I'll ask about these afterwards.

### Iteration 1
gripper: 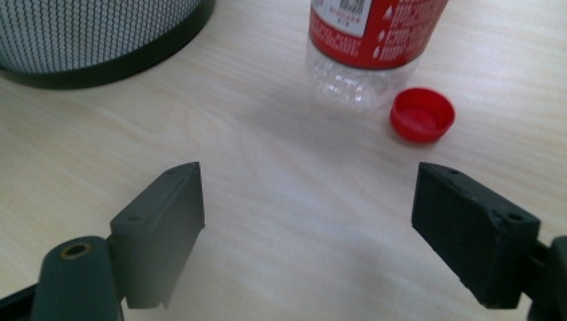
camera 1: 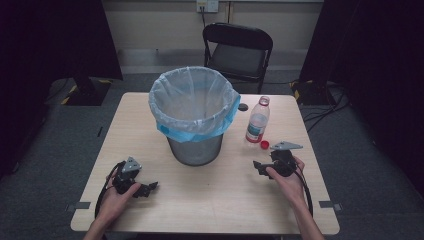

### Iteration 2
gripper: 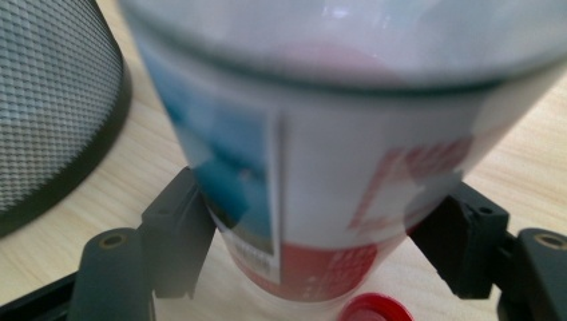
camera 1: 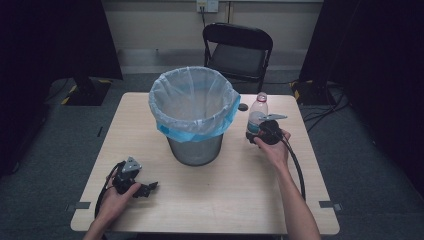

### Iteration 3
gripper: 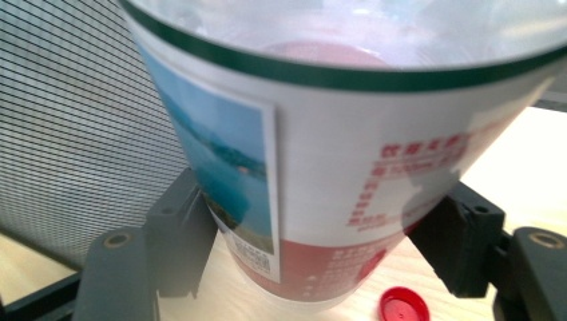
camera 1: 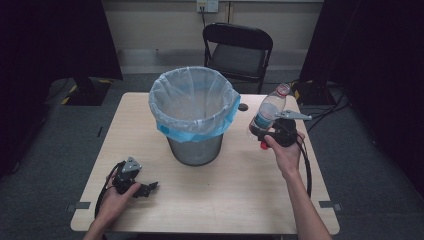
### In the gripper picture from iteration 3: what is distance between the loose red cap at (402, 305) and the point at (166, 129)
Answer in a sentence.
From the loose red cap at (402, 305) to the point at (166, 129) it is 20.5 centimeters.

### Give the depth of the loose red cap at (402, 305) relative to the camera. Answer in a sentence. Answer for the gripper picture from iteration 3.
The camera's distance to the loose red cap at (402, 305) comes out to 20.8 centimeters.

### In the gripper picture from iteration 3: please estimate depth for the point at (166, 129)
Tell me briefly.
The depth of the point at (166, 129) is 18.8 centimeters.

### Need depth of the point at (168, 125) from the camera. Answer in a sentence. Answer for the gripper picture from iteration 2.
The camera's distance to the point at (168, 125) comes out to 18.9 centimeters.

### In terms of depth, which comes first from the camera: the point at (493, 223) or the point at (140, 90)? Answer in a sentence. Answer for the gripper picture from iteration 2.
Checking the point at (493, 223) against the point at (140, 90), the one with less depth is the point at (493, 223).

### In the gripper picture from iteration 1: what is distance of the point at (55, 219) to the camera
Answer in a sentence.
The distance between the lens and the point at (55, 219) is 15.1 centimeters.

